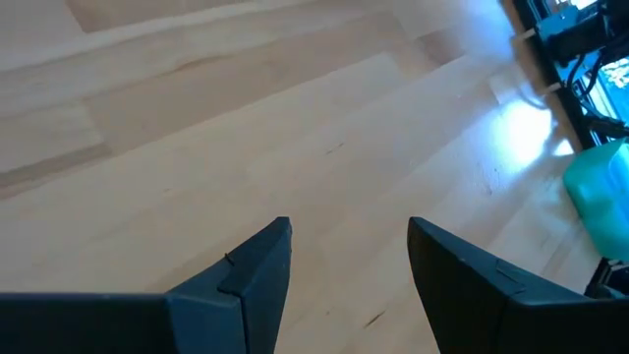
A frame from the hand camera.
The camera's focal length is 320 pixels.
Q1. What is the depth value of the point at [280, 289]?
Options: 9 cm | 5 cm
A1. 9 cm

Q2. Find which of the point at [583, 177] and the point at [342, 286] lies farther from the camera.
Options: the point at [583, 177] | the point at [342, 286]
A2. the point at [583, 177]

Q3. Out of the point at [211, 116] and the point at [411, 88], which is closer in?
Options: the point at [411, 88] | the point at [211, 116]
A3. the point at [211, 116]

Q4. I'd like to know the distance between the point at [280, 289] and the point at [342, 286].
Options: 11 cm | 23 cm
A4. 23 cm

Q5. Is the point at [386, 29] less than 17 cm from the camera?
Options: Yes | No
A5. No

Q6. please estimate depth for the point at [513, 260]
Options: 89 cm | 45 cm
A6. 45 cm

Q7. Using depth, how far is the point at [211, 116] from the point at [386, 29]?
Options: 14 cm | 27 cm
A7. 27 cm

